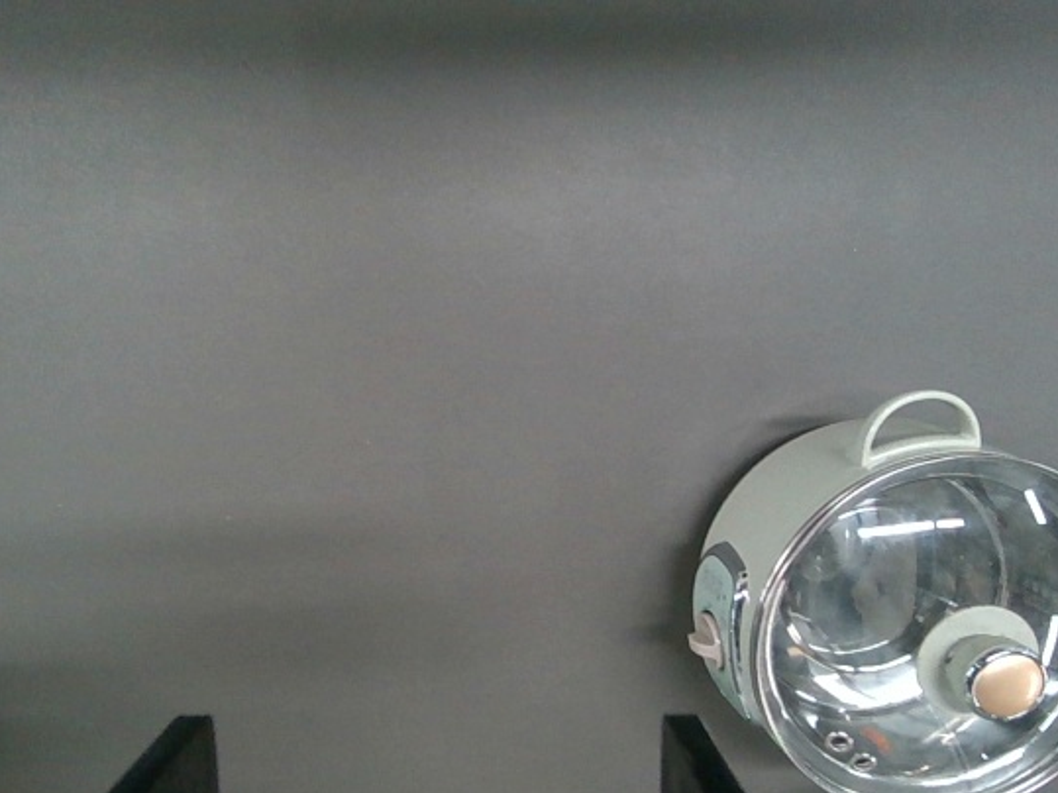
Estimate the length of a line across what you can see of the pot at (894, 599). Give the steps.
Real span: about 23.9 cm
Opposite edges: (801, 769), (1024, 460)
Span in pixels = sqrt((1024 - 801)^2 + (769 - 460)^2) = 381 px
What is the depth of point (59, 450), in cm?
57.5
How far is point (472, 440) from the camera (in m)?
0.573
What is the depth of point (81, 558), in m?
0.593
